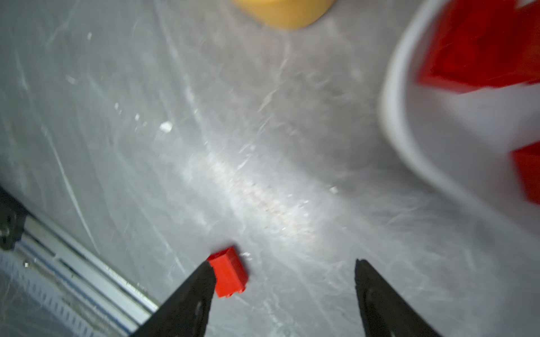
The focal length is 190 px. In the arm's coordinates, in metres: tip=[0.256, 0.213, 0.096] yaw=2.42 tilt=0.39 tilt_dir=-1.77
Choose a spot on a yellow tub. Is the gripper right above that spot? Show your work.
Yellow tub: pixel (287, 14)
Going straight down, the gripper lands at: (297, 209)
Gap right in the image ≈ -0.005 m
Gap up in the image ≈ 0.136 m
Image right, in the arm's axes = (cos(yaw), sin(yaw)) = (cos(2.42), sin(2.42)) = (-0.751, 0.661)
Image up, in the arm's axes = (-sin(yaw), cos(yaw)) = (-0.661, -0.751)
Move = gap right · image right + gap up · image up = -0.005 · (-0.751, 0.661) + 0.136 · (-0.661, -0.751) = (-0.086, -0.105) m
Target = tip + move = (0.256, 0.213) + (-0.086, -0.105) = (0.170, 0.108) m
Length of the move = √((-0.086)² + (-0.105)²) = 0.136 m
Lined up (within 0.02 m)? 0.136 ≥ 0.02, so no
